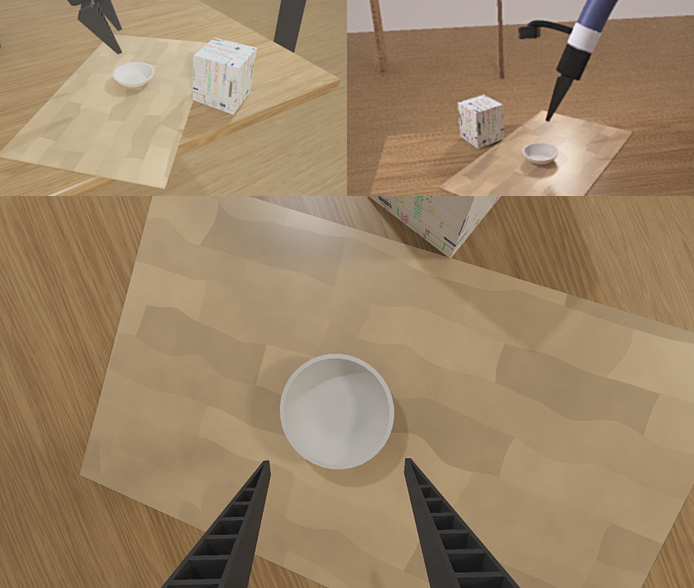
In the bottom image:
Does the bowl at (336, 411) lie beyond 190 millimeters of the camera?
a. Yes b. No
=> a
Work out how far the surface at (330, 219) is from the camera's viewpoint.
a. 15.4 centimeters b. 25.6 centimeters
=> b
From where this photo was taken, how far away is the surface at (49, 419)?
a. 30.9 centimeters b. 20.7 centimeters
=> a
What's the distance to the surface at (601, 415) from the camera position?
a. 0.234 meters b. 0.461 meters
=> a
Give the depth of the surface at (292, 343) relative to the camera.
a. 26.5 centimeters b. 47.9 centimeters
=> a
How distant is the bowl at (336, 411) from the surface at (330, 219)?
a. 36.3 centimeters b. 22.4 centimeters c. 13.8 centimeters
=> c
